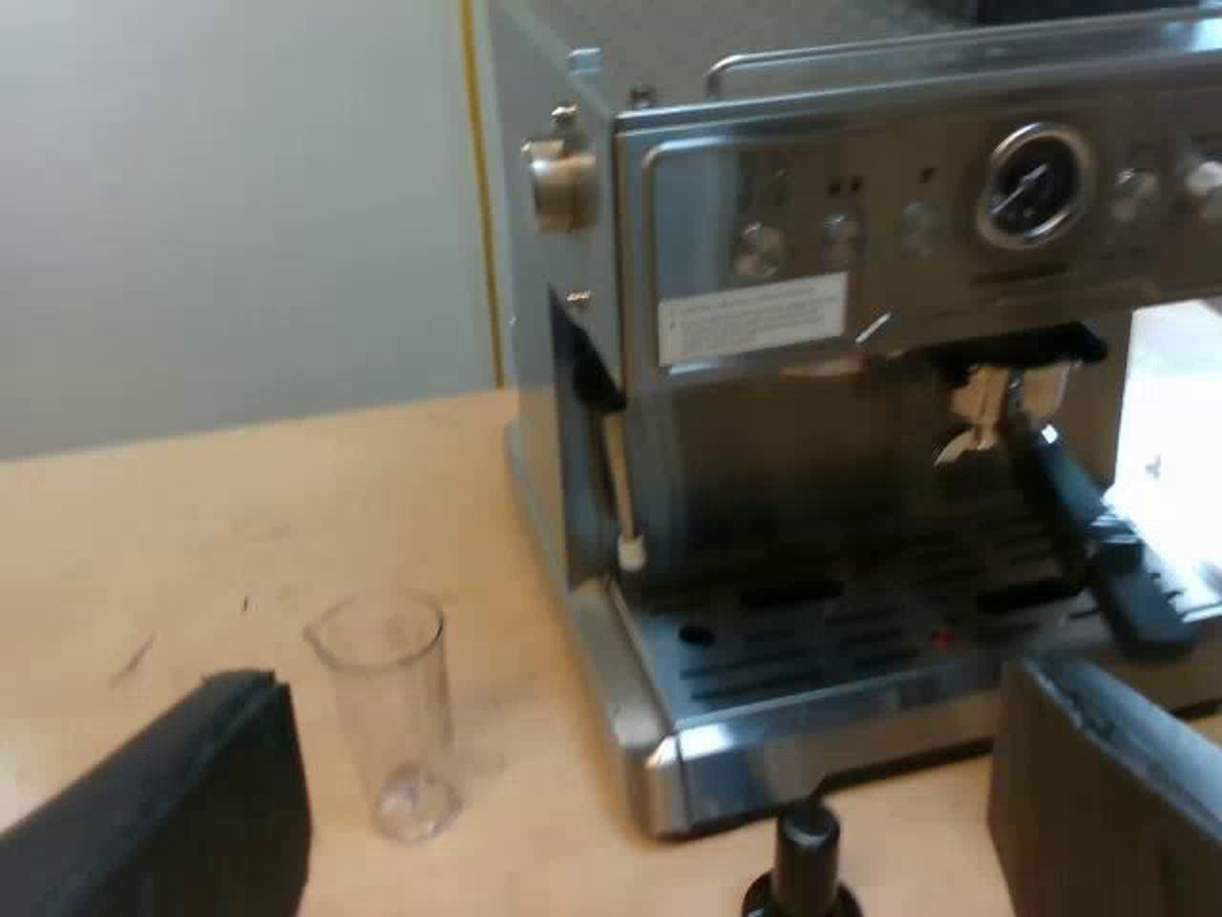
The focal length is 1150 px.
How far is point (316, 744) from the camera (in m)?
0.577
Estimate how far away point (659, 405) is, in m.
0.542
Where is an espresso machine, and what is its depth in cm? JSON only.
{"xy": [837, 247], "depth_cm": 39.7}
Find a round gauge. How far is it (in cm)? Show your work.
Location: (1041, 170)
Edges: (1021, 248), (1053, 124)
Size in the image = sqrt((1053 - 1021)^2 + (248 - 124)^2) = 128 px
True size ≈ 4.3 cm
Depth = focal length * true size / size in the image = 1150 * 4.3 / 128 = 38.6 cm
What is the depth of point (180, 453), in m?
0.804
